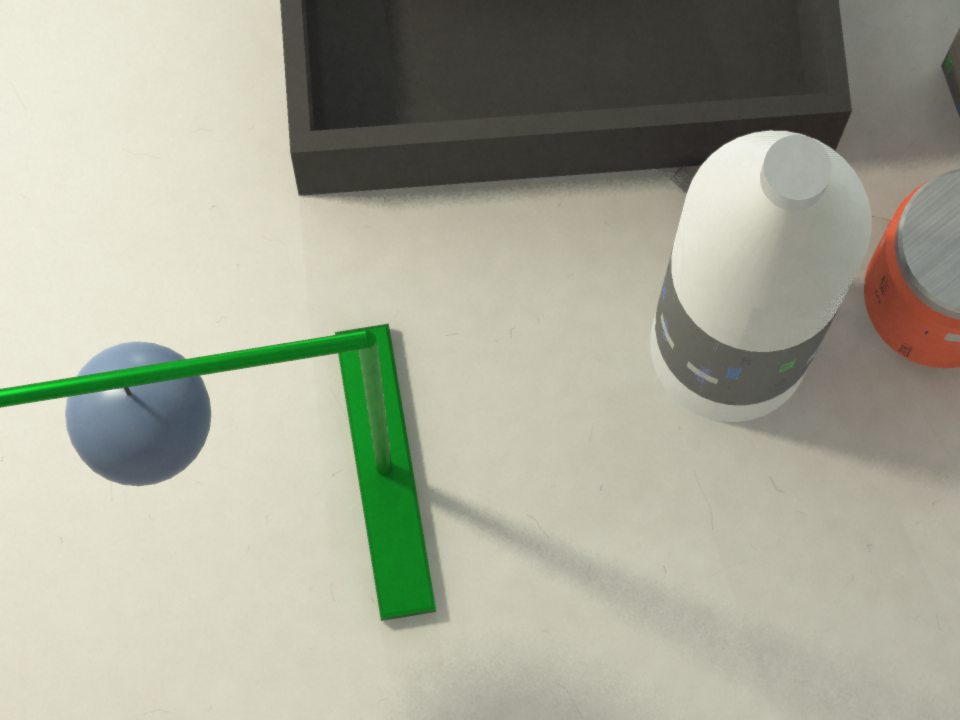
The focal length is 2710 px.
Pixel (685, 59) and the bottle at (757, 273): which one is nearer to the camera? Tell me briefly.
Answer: The bottle at (757, 273), I think.
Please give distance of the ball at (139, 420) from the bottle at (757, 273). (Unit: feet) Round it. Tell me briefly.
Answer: Just about 1 ft.
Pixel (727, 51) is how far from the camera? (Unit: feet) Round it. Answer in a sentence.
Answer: It's roughly 5 ft from the lens.
